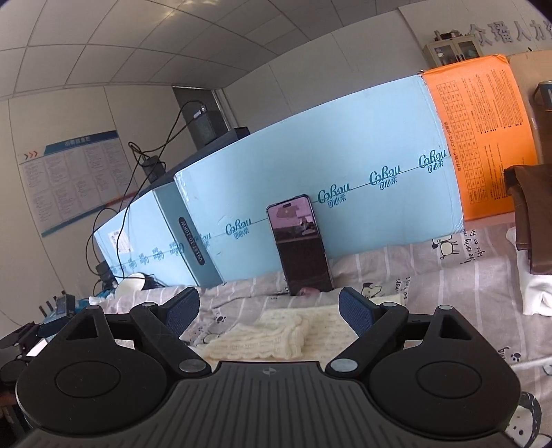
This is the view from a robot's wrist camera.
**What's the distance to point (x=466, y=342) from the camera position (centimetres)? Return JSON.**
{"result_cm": 5.3}

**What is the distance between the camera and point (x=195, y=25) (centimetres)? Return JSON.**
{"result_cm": 193.3}

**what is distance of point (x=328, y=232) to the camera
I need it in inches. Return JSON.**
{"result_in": 16.1}

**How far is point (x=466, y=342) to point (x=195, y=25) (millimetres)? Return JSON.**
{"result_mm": 2933}

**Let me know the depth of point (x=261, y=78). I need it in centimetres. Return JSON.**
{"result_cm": 372.1}

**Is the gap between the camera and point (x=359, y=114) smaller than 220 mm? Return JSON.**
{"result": false}

